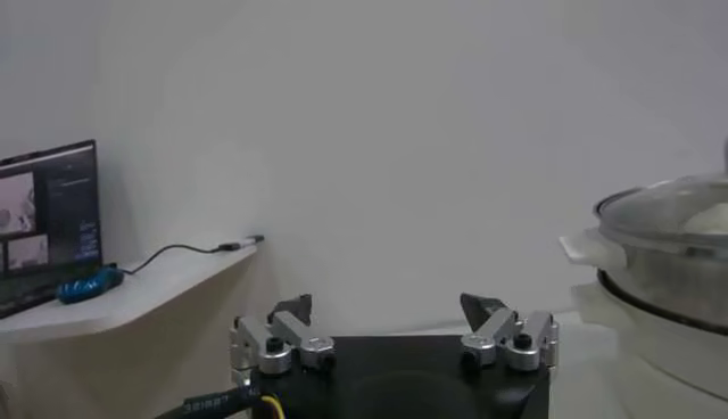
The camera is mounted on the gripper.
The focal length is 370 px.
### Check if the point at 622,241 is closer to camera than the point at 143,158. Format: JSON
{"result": true}

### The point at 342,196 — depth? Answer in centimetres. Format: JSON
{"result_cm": 68.1}

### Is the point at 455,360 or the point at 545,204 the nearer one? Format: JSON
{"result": "point at 455,360"}

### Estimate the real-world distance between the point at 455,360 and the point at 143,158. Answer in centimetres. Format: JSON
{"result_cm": 77.8}

